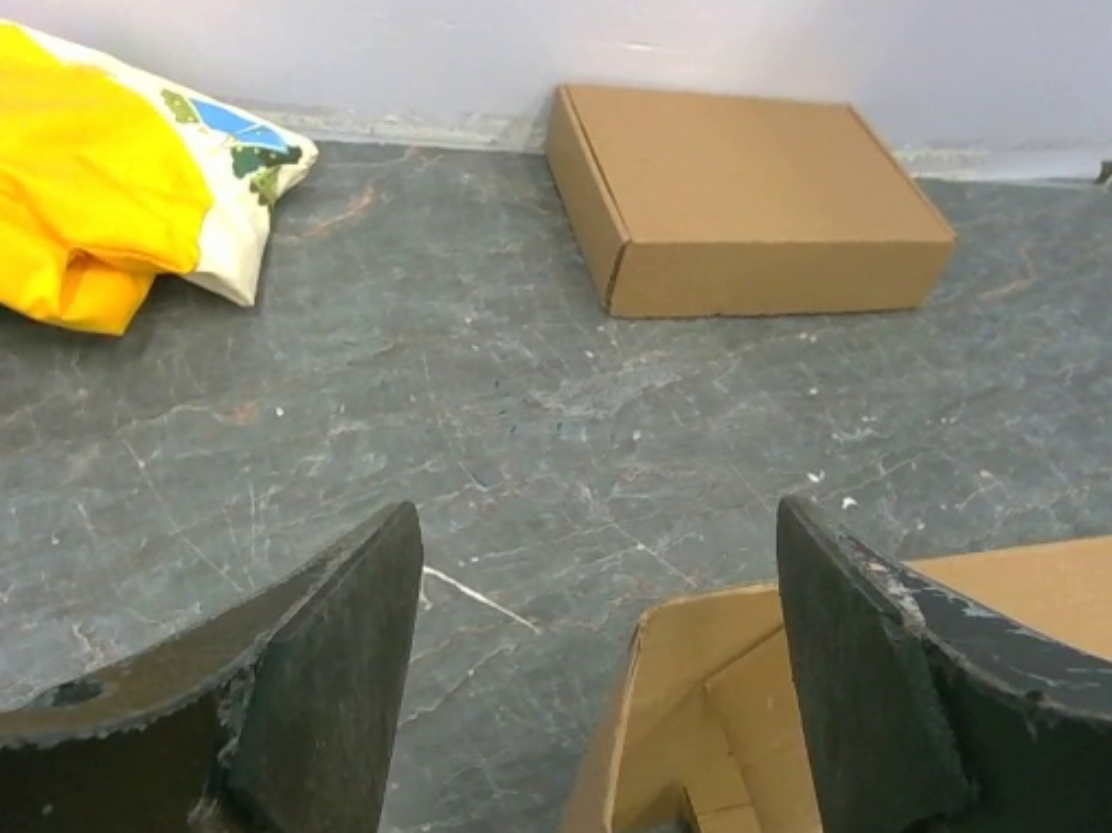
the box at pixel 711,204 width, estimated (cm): 27
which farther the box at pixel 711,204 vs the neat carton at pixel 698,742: box
